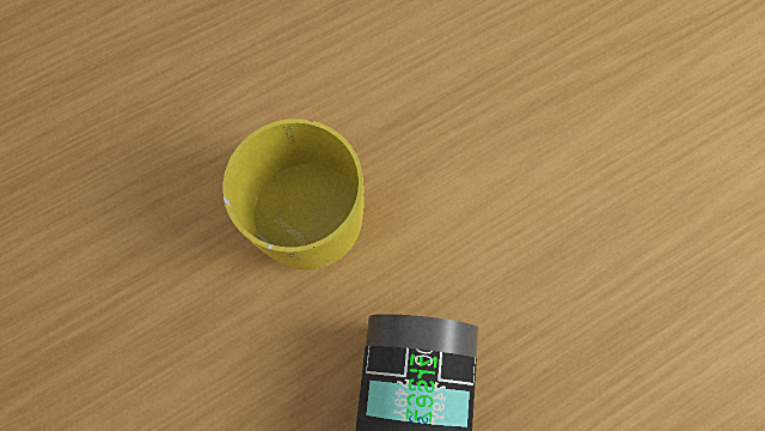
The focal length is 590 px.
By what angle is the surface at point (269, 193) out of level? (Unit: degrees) 1
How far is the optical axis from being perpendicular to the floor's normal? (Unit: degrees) 74
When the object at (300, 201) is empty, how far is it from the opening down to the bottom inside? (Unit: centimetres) 5.1
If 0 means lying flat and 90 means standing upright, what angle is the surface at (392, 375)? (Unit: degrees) 28
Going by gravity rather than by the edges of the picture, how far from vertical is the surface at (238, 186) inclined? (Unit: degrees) 1
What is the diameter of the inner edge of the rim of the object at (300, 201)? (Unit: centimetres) 6.4
